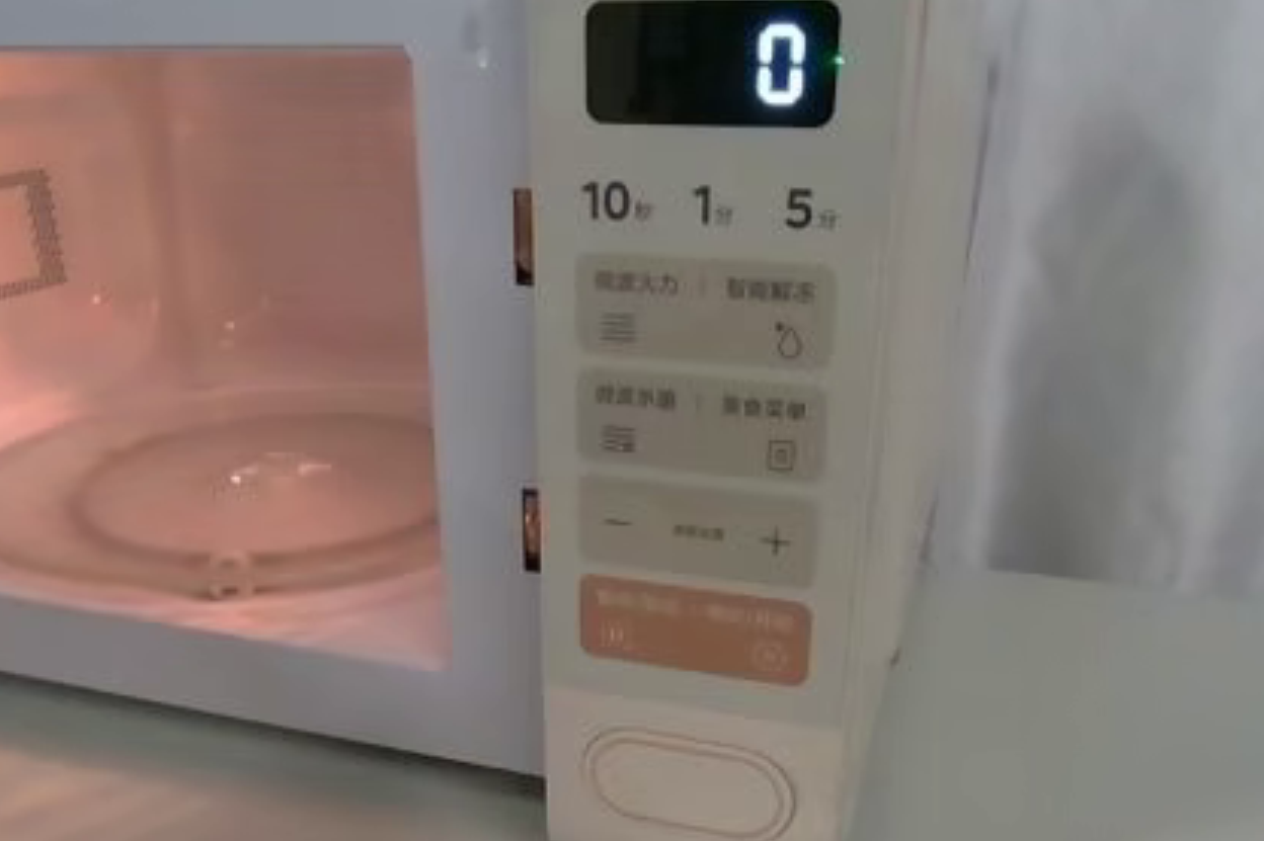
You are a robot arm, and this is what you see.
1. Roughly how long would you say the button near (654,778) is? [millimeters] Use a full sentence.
The estimated length of the button near (654,778) is 57 millimetres.
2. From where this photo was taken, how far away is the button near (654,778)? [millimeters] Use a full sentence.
Along the camera's viewing axis, the button near (654,778) is 319 millimetres out.
